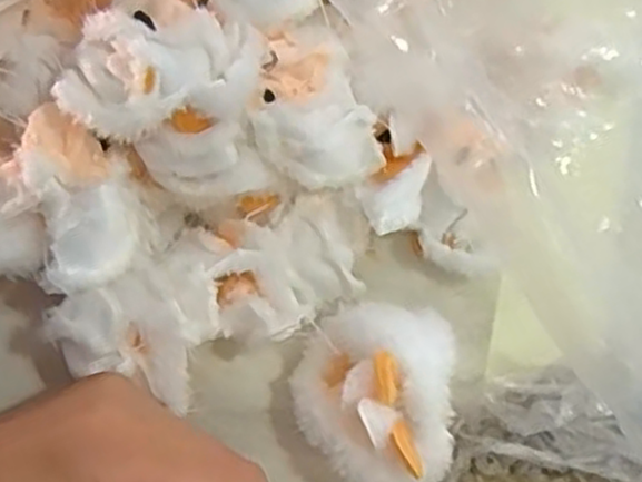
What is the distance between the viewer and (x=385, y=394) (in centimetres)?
28.1

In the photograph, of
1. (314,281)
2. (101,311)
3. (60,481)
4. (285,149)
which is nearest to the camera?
(60,481)

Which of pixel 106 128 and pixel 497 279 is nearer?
pixel 106 128

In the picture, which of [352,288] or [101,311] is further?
[352,288]

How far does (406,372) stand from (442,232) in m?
0.064

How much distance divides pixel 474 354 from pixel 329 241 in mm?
73

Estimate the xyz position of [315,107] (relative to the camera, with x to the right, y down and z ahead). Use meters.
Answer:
(-0.002, -0.047, 0.291)

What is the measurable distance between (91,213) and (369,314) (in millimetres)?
104

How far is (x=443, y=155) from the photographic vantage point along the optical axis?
31.3cm

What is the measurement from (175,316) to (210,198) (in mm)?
50

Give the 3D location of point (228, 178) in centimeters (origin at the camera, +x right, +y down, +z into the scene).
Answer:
(-3.3, -2.2, 29.0)

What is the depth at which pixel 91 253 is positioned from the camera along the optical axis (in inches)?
10.65

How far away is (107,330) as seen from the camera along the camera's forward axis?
260 mm

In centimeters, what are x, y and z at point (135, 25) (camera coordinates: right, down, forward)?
(-5.8, -6.7, 24.8)

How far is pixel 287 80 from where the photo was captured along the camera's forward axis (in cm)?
29.1

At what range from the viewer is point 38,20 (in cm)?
27.8

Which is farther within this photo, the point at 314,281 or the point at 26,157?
the point at 314,281

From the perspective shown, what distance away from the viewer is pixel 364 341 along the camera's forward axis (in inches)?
11.55

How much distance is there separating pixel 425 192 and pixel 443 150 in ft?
0.054

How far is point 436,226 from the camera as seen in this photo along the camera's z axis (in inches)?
12.74

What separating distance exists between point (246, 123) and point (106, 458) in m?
0.121

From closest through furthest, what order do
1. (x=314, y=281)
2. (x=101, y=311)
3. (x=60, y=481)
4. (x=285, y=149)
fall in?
1. (x=60, y=481)
2. (x=101, y=311)
3. (x=285, y=149)
4. (x=314, y=281)

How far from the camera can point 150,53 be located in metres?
0.247
